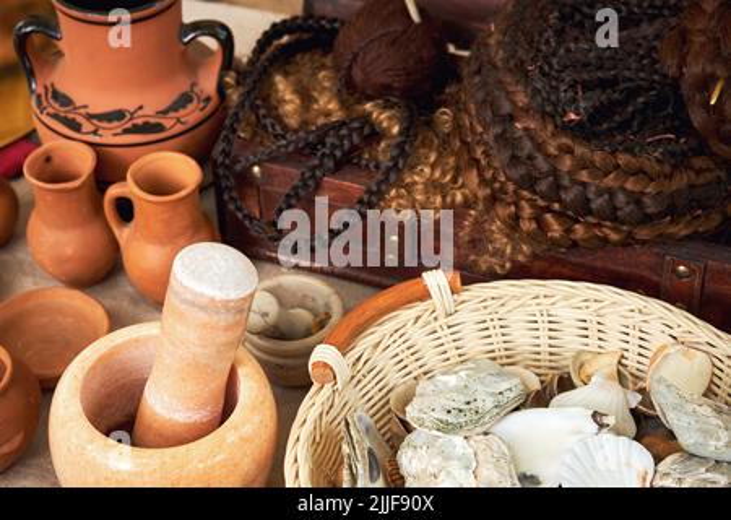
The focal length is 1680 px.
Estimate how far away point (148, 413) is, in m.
0.86
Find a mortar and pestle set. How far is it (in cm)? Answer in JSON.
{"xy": [171, 390], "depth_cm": 84.1}
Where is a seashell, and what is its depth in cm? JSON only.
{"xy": [546, 439], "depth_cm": 85.7}
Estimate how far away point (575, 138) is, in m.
0.92
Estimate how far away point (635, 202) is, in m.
0.91
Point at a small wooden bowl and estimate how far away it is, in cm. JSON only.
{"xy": [296, 350], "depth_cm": 96.7}
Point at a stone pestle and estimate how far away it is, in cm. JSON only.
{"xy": [195, 345], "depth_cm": 81.3}
